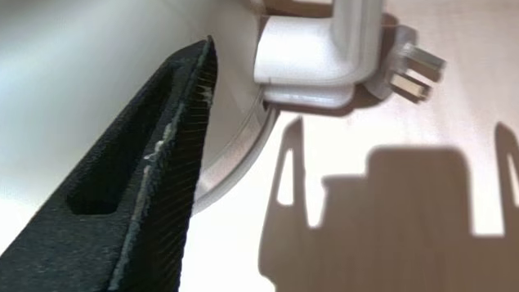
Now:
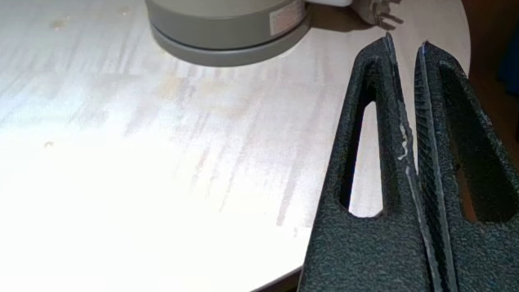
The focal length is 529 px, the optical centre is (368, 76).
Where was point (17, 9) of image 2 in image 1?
out of view
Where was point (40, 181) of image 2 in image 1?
out of view
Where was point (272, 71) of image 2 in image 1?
[222, 234]
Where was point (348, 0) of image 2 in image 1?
[350, 98]
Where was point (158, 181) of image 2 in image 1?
out of view
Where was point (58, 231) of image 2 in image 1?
out of view
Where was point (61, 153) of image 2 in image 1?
out of view
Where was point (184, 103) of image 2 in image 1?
out of view
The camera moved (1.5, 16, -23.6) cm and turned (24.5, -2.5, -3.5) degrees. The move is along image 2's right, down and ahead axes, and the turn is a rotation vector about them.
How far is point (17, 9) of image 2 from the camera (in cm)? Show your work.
Match in image 1: out of view, so can't triangulate
Depth ≈ 47.8 cm
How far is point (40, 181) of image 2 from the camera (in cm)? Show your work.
Match in image 1: out of view, so can't triangulate
Depth ≈ 34.6 cm
